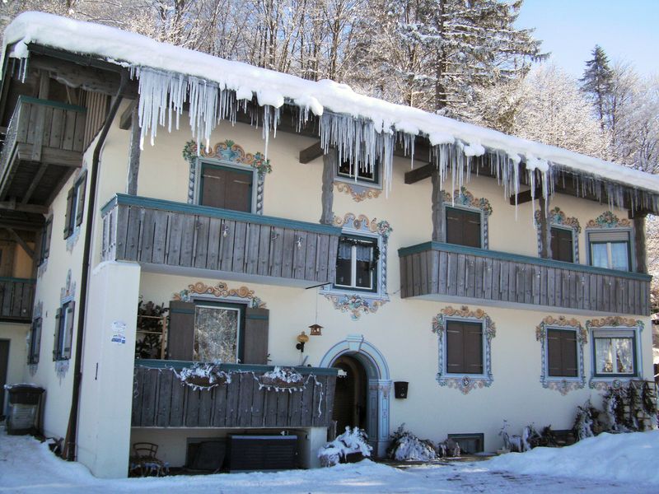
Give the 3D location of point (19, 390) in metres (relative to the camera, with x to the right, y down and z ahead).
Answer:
(-6.26, 2.90, 15.03)

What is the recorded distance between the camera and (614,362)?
58.0 feet

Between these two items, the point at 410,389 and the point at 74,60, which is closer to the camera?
the point at 74,60

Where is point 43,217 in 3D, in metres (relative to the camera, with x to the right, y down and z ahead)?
(-6.97, -0.71, 18.14)

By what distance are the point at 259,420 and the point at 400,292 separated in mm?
4279

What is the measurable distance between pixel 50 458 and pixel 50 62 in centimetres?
614

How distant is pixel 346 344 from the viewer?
1422 cm

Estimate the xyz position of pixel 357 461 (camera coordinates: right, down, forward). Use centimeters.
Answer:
(46, 361, 1253)

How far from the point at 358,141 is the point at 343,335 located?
12.3 ft

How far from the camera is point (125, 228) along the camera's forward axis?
36.5 ft

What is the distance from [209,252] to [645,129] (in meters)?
29.1

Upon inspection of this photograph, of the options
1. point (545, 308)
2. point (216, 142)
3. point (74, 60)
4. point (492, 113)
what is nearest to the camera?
point (74, 60)

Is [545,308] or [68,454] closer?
[68,454]

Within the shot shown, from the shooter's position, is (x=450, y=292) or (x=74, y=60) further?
(x=450, y=292)

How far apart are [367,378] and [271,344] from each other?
2.32 meters

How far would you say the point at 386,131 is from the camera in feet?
43.2

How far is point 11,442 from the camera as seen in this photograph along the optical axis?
45.0 ft

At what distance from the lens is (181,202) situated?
11844 millimetres

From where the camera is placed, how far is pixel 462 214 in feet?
53.2

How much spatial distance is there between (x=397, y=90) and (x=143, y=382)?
19046 mm

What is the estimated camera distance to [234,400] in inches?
470

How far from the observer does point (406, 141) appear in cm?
1355

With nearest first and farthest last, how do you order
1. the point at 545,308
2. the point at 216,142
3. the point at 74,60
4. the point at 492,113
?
the point at 74,60 → the point at 216,142 → the point at 545,308 → the point at 492,113
